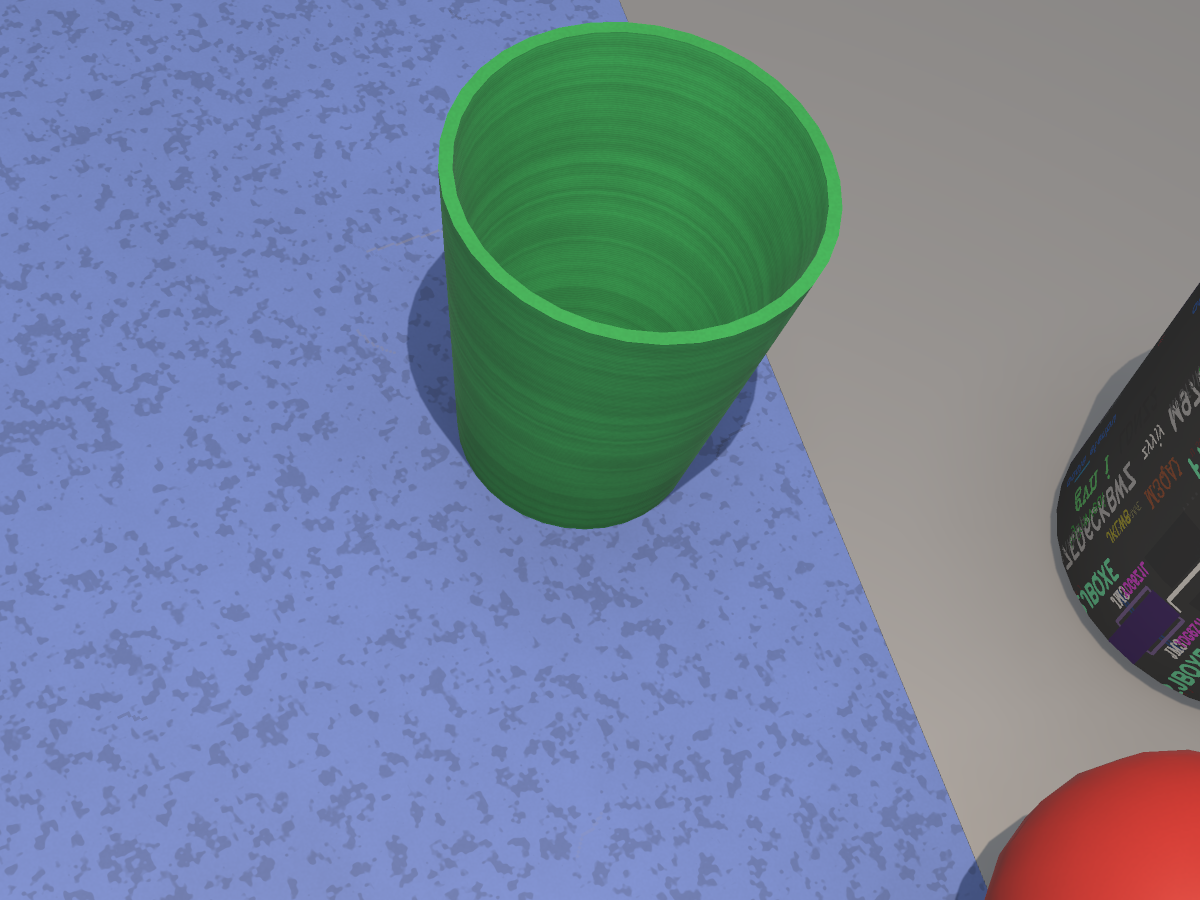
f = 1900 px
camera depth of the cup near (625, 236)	47 centimetres
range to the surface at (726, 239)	45 centimetres
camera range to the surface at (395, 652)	45 centimetres
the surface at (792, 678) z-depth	46 centimetres
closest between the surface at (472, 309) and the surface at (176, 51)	the surface at (472, 309)
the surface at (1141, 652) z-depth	46 centimetres
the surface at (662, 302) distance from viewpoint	48 centimetres
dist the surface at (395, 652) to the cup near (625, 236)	12 centimetres
